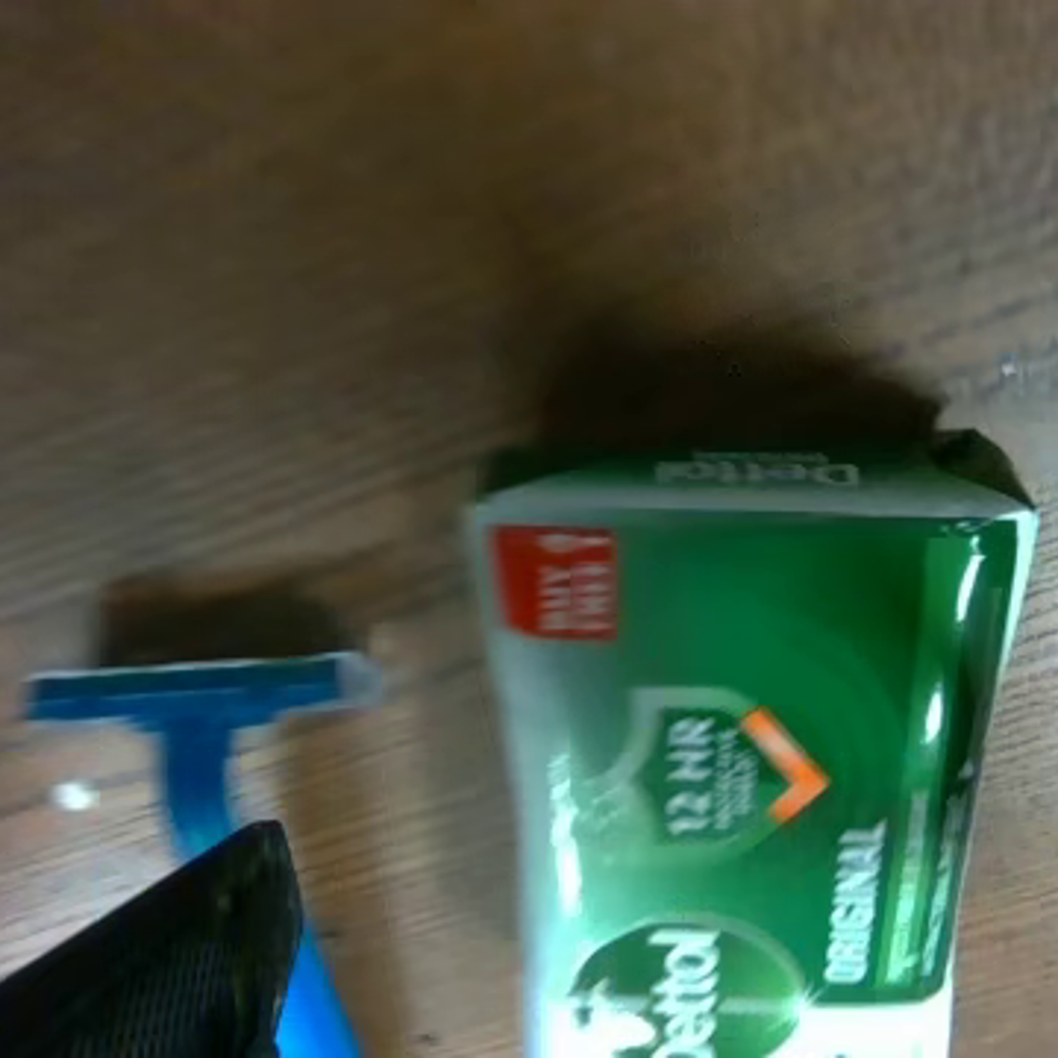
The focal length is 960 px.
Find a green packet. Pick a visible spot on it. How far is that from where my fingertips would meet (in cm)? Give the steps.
Where the fingertips would meet: at (653, 876), depth ≈ 9.5 cm
Green packet: at (753, 603), depth ≈ 9.1 cm
Forward = object depth − fingertip depth = 9.1 − 9.5 = -0.4 cm
Right of the fingertips ≈ 1.0 cm
Down from the fingertips ≈ -2.7 cm
Total distance = √(forward² + right² + down²) = √((-0.4)² + 1.0² + (-2.7)²) = 2.9 cm
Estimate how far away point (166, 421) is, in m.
0.12
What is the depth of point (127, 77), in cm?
10.0
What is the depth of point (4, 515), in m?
0.12
